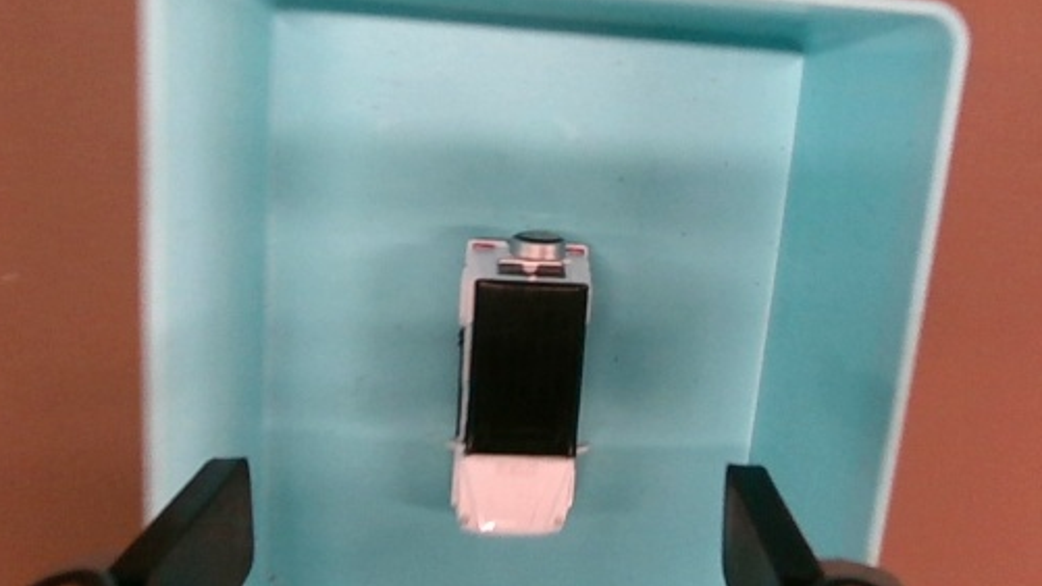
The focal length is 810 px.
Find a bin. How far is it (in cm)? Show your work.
Location: (206, 231)
Opposite edges: (144, 310), (920, 310)
Span in pixels = 920 - 144 = 776 px
Real span ≈ 24.2 cm
Distance from the camera = focal length · real span / span in pixels = 810 · 24.2 / 776 = 25.3 cm
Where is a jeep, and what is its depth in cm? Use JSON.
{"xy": [525, 389], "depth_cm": 30.1}
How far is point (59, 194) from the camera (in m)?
0.326
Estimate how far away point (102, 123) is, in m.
0.323
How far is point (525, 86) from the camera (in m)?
0.333
